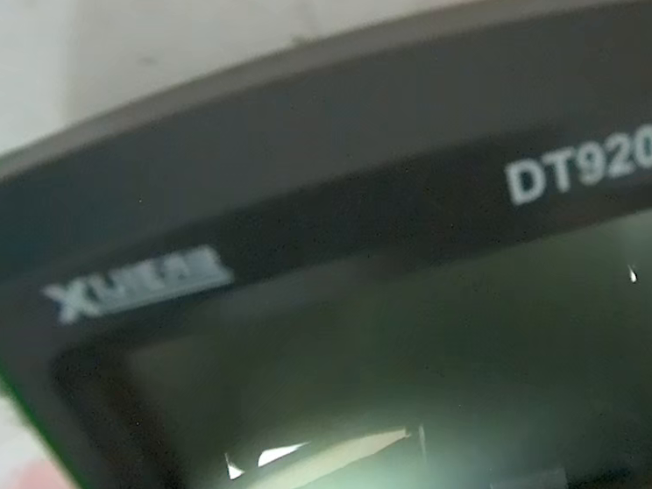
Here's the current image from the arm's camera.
Q1. How far back from the lens is the spot at pixel x=155, y=39?
A1. About 0.074 m from the camera.

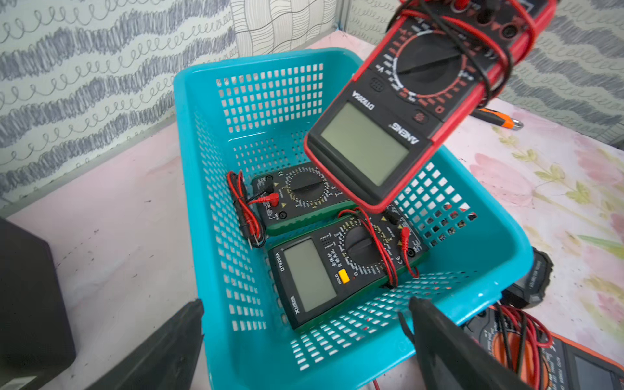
Q2. How far back from the lens is the spot at pixel x=99, y=257?
A2. About 0.253 m from the camera.

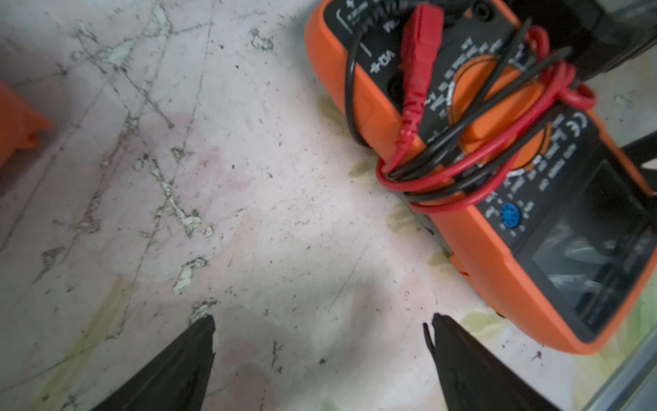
Q3. How far back from the lens is the spot at pixel x=536, y=87?
A3. About 0.087 m from the camera.

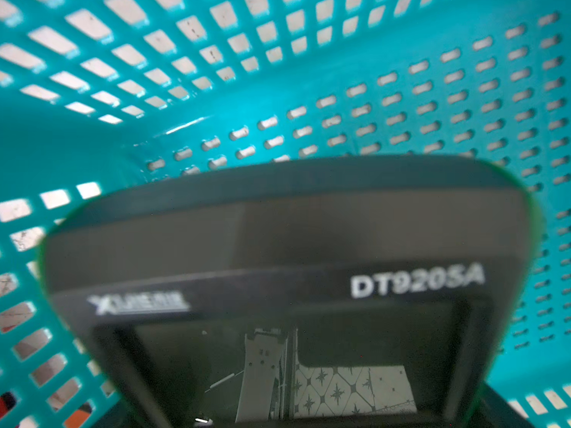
Q4. How far back from the lens is the spot at pixel x=149, y=87?
A4. About 0.107 m from the camera.

